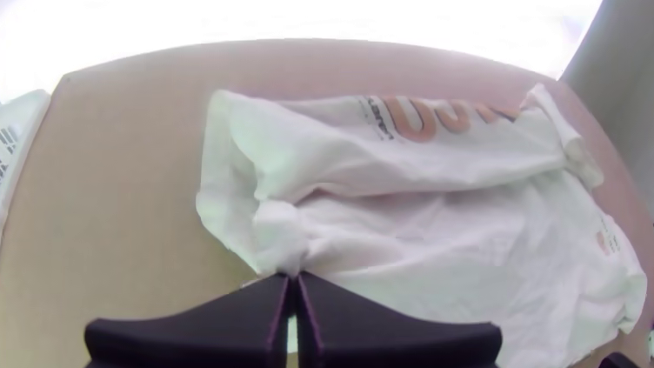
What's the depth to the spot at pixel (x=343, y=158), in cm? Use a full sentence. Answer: From the lens, the spot at pixel (x=343, y=158) is about 24.3 cm away.
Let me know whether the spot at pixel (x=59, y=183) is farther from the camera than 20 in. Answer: no
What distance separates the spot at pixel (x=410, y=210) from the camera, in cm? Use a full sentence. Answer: The camera is separated from the spot at pixel (x=410, y=210) by 25.9 cm.
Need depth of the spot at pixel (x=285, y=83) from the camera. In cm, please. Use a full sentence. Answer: The spot at pixel (x=285, y=83) sits 35.6 cm from the camera.
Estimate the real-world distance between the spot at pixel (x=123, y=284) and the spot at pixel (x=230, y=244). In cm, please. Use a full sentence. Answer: The spot at pixel (x=230, y=244) lies at a distance from the spot at pixel (x=123, y=284) of about 9.7 cm.
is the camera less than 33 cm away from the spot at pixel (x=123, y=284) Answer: yes
